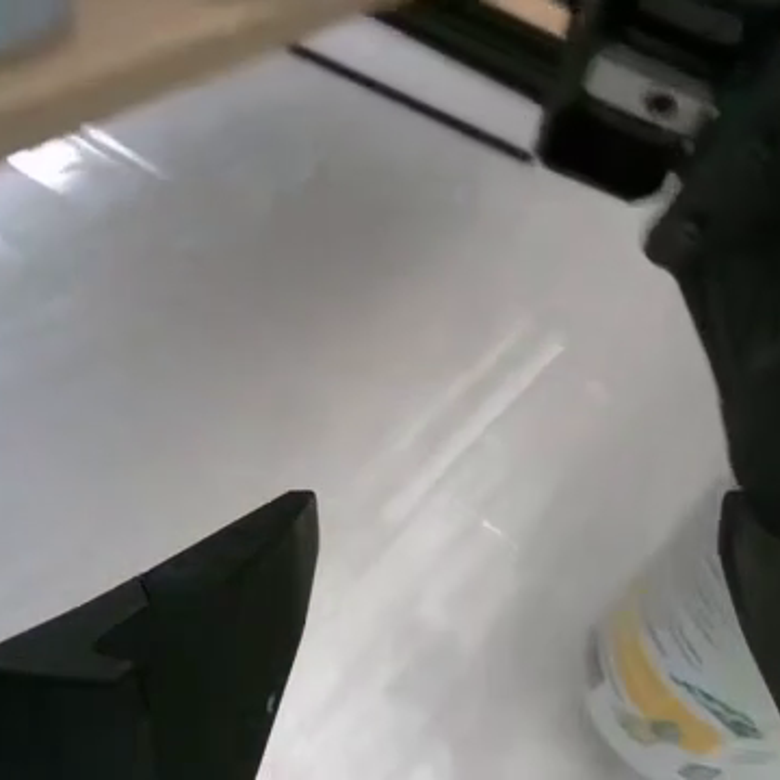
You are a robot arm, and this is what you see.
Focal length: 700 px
Measure the sideways offset of the can near 683,672 from the jaws. Measure in centimetres. No need to be exact.
It's 5cm to the right.
Can you tell how far the can near 683,672 is from the camera, in centimetres? No need to be exact.
Looks like 17cm.
